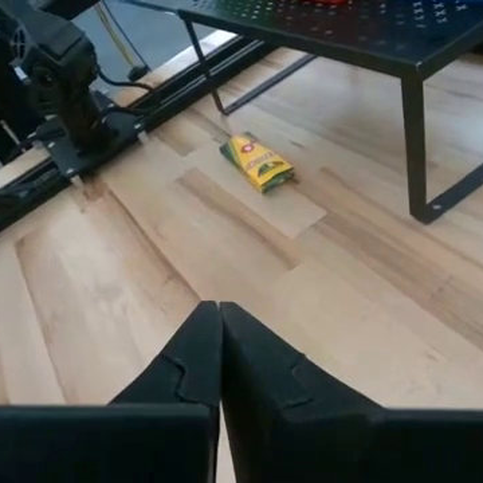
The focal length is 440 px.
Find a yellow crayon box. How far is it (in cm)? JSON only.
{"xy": [259, 163], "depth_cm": 43.8}
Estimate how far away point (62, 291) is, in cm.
44.3
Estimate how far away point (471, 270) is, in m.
0.295
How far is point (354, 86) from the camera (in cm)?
49.5
